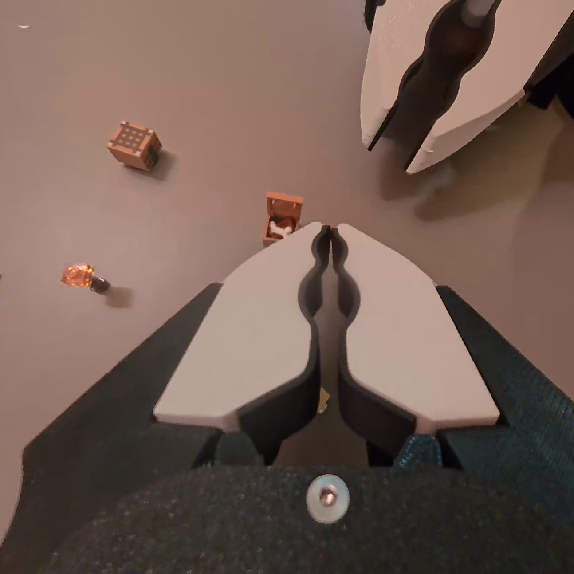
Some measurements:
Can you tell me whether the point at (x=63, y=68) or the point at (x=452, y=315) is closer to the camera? The point at (x=452, y=315).
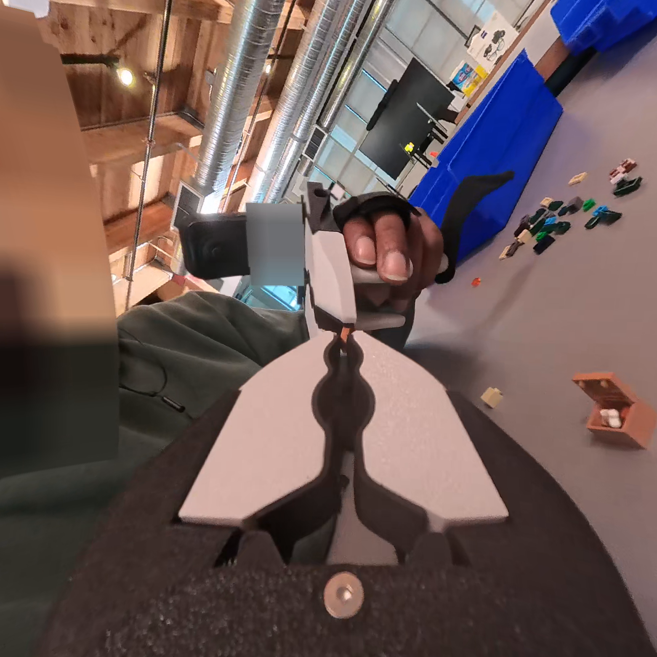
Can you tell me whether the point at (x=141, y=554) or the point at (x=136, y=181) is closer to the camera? The point at (x=141, y=554).
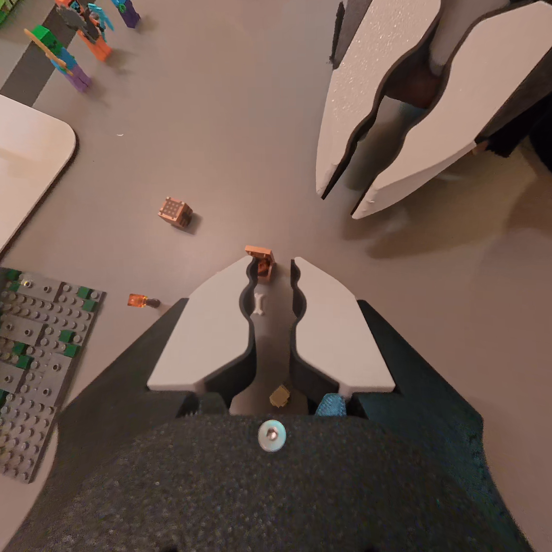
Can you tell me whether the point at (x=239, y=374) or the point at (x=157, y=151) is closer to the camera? The point at (x=239, y=374).
